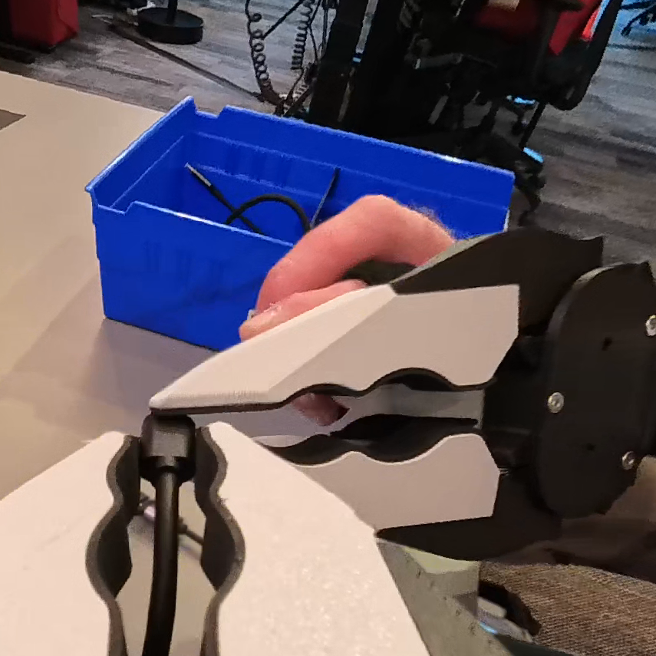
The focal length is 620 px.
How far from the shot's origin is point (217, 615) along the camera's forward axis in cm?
7.3

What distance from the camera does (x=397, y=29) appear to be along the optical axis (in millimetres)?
2980

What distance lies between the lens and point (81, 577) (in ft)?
0.245

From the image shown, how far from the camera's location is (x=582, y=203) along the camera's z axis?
3091 millimetres

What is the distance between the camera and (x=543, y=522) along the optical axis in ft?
0.662

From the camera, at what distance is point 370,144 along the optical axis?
23.37 inches

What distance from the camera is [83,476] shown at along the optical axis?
98 millimetres
